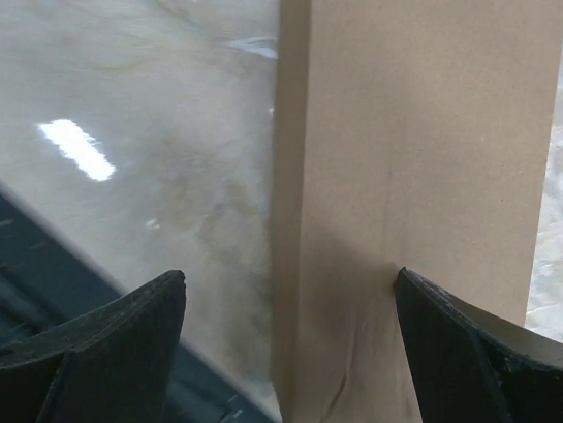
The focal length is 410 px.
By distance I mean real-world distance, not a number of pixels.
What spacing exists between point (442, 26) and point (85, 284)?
0.587 feet

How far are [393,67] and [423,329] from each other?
0.085 metres

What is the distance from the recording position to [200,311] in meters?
0.191

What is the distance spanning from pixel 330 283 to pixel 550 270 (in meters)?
0.143

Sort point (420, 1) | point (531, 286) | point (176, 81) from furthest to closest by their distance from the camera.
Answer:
point (531, 286) > point (176, 81) > point (420, 1)

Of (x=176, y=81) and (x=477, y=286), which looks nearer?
(x=477, y=286)

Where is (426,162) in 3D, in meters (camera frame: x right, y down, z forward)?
(0.051, -0.017, 0.141)

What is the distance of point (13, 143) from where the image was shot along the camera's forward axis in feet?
0.573

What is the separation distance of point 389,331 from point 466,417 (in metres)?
0.062

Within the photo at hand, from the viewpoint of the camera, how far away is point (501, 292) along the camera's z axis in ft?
0.491

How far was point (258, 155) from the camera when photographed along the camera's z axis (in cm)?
18.6

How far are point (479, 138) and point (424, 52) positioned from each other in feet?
0.117

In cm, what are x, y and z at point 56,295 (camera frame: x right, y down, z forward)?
(-10.2, 3.8, 18.4)

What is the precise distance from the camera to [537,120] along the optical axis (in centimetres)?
14.4

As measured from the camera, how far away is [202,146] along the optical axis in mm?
183

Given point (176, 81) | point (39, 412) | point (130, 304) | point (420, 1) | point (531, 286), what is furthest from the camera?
point (531, 286)

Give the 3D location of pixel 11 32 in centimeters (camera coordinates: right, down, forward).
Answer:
(-11.0, -7.3, 17.0)

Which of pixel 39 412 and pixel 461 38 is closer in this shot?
pixel 39 412

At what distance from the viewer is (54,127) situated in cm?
17.6

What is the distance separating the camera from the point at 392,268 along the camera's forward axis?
0.144m

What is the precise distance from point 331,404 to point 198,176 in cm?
11.0

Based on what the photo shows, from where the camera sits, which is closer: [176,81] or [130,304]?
[130,304]

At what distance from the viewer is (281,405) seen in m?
0.159
